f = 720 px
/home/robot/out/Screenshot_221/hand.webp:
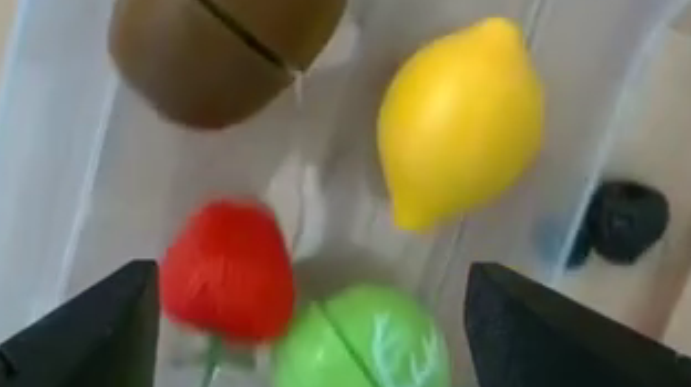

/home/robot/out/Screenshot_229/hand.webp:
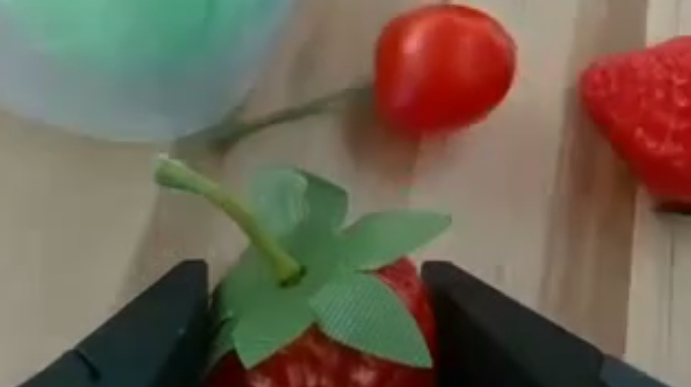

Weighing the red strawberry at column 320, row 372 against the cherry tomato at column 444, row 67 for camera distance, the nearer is the red strawberry.
